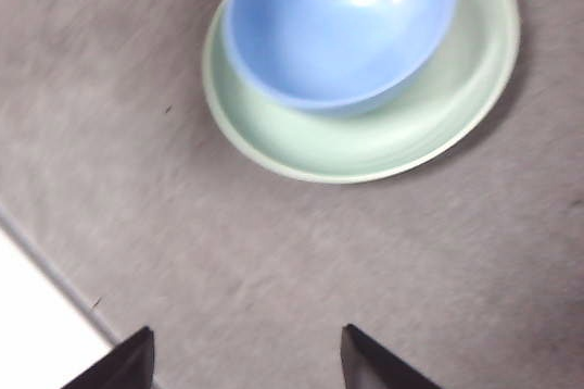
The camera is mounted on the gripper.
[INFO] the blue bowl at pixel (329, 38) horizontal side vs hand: right
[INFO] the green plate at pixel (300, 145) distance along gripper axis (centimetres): 23.0
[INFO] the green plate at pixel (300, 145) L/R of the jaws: right
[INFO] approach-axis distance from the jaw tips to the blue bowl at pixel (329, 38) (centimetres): 26.9
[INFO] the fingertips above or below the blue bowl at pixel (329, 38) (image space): below
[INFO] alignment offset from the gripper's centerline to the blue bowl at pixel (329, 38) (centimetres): right by 5.9 / up by 6.9
